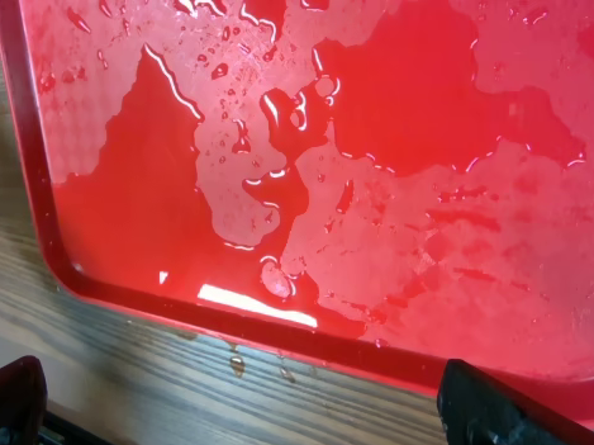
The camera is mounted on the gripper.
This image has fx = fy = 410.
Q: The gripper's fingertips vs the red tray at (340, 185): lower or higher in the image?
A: lower
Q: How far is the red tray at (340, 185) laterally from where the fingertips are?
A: right: 5.3 centimeters
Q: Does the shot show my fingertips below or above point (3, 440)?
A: above
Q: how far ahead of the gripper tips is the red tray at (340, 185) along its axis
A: 14.4 centimeters
